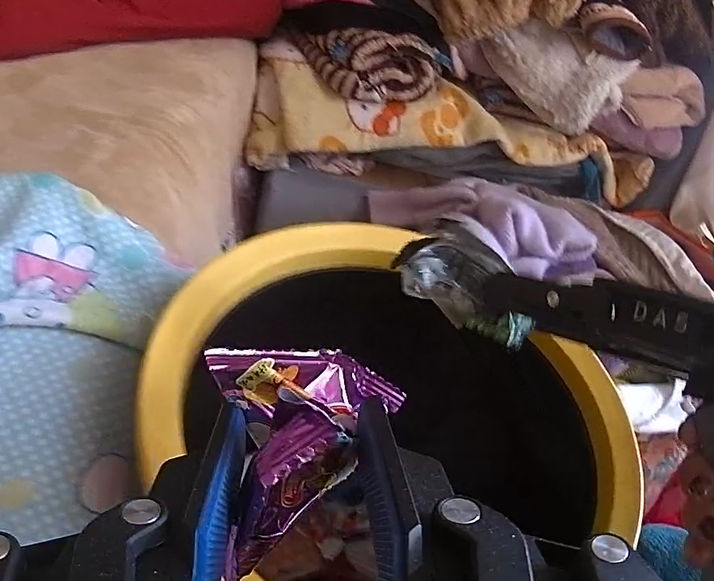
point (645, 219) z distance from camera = 860mm.
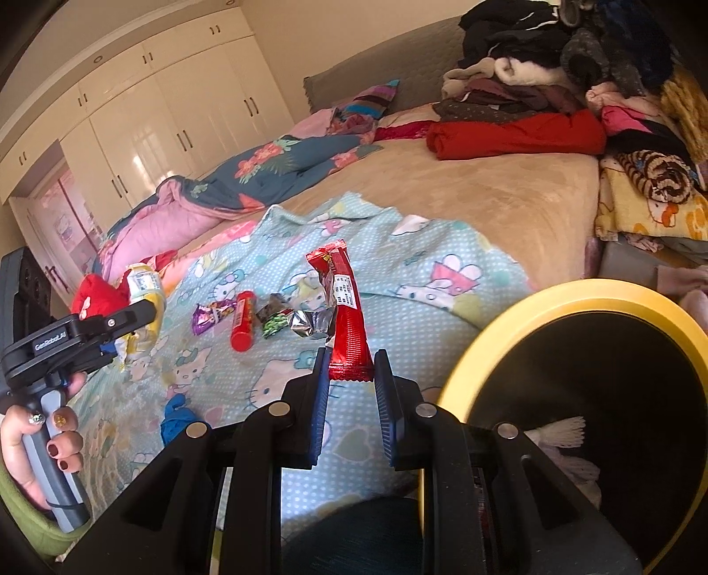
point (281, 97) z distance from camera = 2437mm.
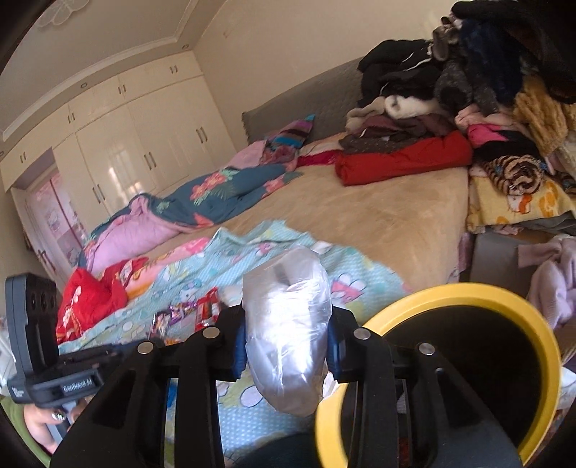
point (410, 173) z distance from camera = 614mm.
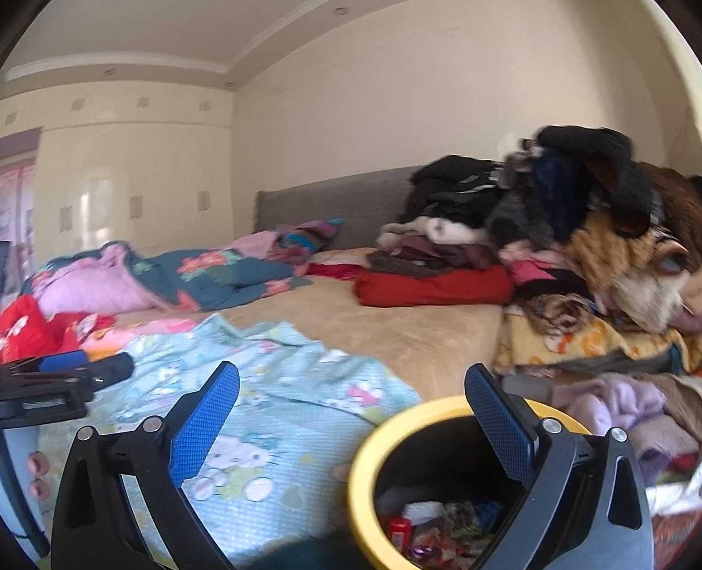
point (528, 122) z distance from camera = 1167mm.
